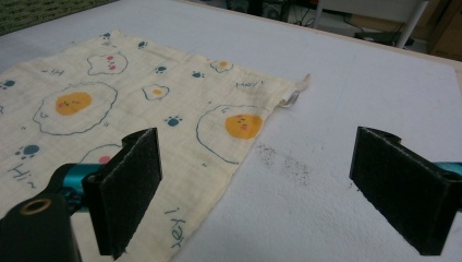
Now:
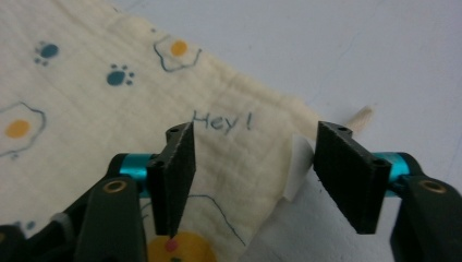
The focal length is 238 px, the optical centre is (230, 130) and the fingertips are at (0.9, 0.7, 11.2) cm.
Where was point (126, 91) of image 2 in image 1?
[203, 79]
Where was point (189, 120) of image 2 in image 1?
[234, 85]
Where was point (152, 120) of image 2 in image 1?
[218, 86]
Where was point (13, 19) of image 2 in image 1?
[139, 60]
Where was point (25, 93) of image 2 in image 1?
[155, 81]
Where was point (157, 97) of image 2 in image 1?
[218, 80]
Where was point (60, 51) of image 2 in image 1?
[167, 68]
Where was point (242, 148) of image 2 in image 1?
[261, 90]
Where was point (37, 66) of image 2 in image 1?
[157, 73]
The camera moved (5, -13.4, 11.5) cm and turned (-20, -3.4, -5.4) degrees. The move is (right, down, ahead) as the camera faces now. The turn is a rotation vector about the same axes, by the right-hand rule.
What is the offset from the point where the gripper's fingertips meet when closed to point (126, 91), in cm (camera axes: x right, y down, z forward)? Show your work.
In image 1: (203, 79)
Lens distortion: small
With the camera's turn undone = (203, 79) rotated by (20, 3.4, 5.4) degrees = (224, -21)
Parallax in y = -21 - 91 = -112 px
Pixels from centre = -21 - 130 = -151 px
Depth = (focal length · move down - pixels from centre · move ahead) / parallax = (238 · (-13.4) - (-151) · 11.5) / (-112) = (-3189.2 - (-1736.5)) / (-112) = -1452.7 / (-112) = 13.0 cm
Right of the camera = (x - centre x) · depth / focal length = (126 - 230) · 13.0 / 238 = -5.7 cm
Down from the camera = (y - centre y) · depth / focal length = (91 - 130) · 13.0 / 238 = -2.1 cm
Offset = (right, down, depth) - fingertips = (-5.7, -2.1, 13.0) - (0.9, 0.7, 11.2) = (-6.6, -2.8, 1.8) cm
Between the fingers? no
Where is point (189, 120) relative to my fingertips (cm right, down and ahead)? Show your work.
In image 1: (234, 85)
Lens distortion: small
With the camera's turn undone = (234, 85) rotated by (20, 3.4, 5.4) degrees = (259, -10)
Parallax in y = -10 - 120 = -130 px
Pixels from centre = -10 - 130 = -140 px
Depth = (focal length · move down - pixels from centre · move ahead) / parallax = (238 · (-13.4) - (-140) · 11.5) / (-130) = (-3189.2 - (-1610)) / (-130) = -1579.2 / (-130) = 12.1 cm
Right of the camera = (x - centre x) · depth / focal length = (189 - 230) · 12.1 / 238 = -2.1 cm
Down from the camera = (y - centre y) · depth / focal length = (120 - 130) · 12.1 / 238 = -0.5 cm
Offset = (right, down, depth) - fingertips = (-2.1, -0.5, 12.1) - (0.9, 0.7, 11.2) = (-3.0, -1.2, 0.9) cm
Between the fingers? maybe
